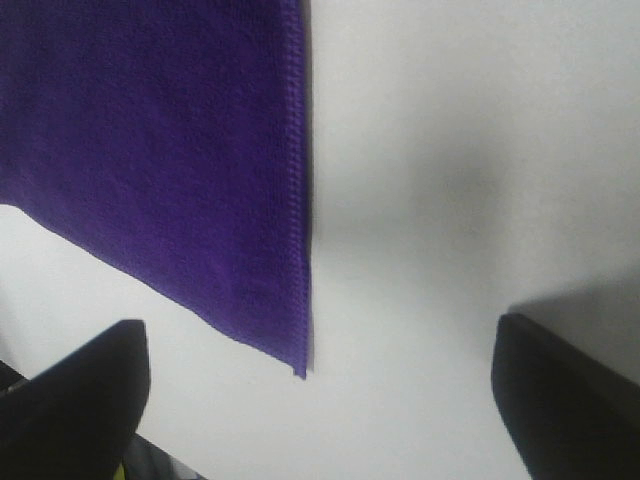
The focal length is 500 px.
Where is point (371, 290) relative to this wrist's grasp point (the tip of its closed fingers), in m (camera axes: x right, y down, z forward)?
(0.014, -0.012, 0.019)

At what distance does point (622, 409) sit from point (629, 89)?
53mm

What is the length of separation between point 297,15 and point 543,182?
6.5 centimetres

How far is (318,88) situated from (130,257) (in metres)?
0.120

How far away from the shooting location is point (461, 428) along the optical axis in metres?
0.142

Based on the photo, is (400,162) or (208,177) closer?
(400,162)

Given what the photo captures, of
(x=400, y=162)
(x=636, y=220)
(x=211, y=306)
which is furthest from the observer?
(x=211, y=306)

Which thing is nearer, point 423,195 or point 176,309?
point 423,195

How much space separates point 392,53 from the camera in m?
0.109

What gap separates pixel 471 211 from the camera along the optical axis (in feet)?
0.373

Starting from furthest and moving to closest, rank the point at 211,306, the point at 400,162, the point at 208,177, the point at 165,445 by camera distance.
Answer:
1. the point at 165,445
2. the point at 211,306
3. the point at 208,177
4. the point at 400,162

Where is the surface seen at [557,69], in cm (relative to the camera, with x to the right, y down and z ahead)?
(4.4, -2.8, 9.3)

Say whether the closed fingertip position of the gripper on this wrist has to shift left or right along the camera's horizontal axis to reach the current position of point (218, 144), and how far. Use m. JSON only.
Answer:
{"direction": "left", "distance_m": 0.030}

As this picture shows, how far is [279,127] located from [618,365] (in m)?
0.096

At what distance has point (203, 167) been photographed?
15.5 centimetres

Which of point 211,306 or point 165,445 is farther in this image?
point 165,445

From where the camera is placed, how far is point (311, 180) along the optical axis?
13.6 centimetres

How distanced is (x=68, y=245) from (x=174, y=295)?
7.4cm

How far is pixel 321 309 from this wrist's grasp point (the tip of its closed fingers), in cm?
3.4

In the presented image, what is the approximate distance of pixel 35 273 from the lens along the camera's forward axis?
269 mm

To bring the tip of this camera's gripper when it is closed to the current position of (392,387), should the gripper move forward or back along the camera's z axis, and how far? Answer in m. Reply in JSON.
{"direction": "forward", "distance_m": 0.030}

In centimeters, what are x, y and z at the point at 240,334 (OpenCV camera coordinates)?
(-2.9, 4.0, 18.2)

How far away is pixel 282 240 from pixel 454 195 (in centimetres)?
5.5

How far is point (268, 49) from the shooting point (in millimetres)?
123

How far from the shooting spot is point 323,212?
0.453 feet

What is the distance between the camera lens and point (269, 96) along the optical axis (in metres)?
0.129

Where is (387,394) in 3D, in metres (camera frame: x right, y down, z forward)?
(0.020, 0.052, 0.153)
